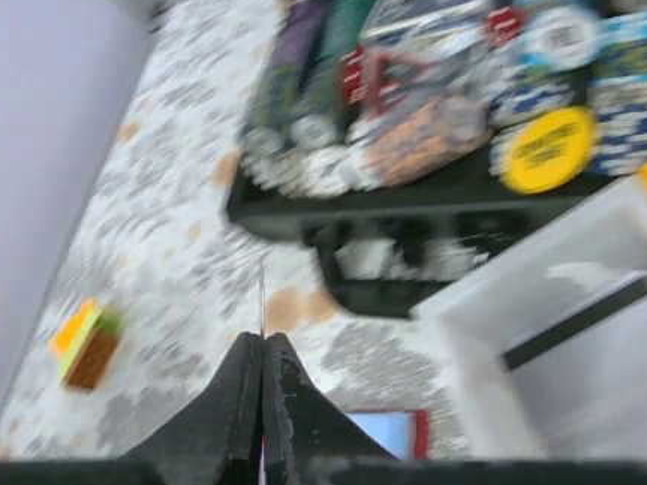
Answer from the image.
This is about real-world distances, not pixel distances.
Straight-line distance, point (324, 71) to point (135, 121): thirty-eight centimetres.
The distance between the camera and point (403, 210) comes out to forty centimetres.
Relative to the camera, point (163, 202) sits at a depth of sixty-eight centimetres.
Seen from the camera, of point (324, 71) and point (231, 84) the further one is point (231, 84).
